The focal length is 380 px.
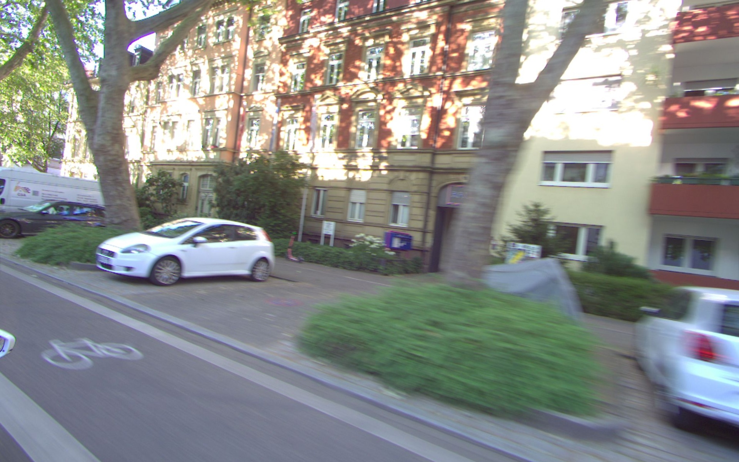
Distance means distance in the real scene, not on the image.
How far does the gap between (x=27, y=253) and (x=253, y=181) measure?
33.5 ft

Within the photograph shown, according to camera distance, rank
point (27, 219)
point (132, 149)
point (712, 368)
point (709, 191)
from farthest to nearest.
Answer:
1. point (132, 149)
2. point (27, 219)
3. point (709, 191)
4. point (712, 368)

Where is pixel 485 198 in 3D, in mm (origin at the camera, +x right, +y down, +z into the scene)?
(1625, -591, 5413)

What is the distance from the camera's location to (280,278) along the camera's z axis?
36.9 feet

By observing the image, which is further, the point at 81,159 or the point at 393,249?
the point at 81,159

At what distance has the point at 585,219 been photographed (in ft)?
47.0

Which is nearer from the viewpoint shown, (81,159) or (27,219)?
(27,219)

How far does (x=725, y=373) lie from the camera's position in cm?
353

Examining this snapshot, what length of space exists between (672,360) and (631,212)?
11.4 m

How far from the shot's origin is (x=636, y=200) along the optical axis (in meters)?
13.5

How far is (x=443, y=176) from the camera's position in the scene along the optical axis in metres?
17.3

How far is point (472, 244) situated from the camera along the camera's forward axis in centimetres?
555

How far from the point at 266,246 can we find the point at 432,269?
975 centimetres

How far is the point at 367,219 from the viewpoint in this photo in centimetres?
1901

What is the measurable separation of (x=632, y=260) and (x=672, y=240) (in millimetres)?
8479

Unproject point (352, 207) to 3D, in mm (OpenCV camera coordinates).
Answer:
(-959, -1702, 19891)

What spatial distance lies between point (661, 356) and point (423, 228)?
13.0 m

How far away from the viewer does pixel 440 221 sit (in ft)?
59.9

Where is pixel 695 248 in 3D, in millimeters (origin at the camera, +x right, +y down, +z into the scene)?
(14324, 310, 16792)

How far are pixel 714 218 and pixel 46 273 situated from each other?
18.2 metres

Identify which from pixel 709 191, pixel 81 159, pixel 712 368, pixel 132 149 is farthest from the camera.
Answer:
pixel 81 159

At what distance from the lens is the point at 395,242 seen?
1535cm

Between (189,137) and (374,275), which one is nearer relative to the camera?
(374,275)
